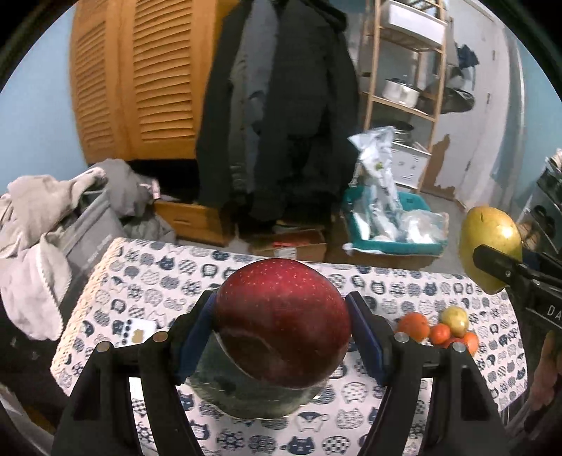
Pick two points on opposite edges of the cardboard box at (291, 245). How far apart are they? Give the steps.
Physical size ≈ 29.6 cm
Edge pixels: (250, 245), (326, 245)
Size in pixels = 326 − 250 = 76 px
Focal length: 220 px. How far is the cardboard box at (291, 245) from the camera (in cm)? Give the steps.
Distance from the camera = focal length × physical size / size in pixels = 220 × 29.6 / 76 = 85.7 cm
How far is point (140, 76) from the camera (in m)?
0.46
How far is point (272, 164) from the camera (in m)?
0.53
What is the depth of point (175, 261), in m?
0.43
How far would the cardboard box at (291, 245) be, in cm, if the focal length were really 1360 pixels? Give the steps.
Distance from the camera = focal length × physical size / size in pixels = 1360 × 29.6 / 76 = 529.7 cm
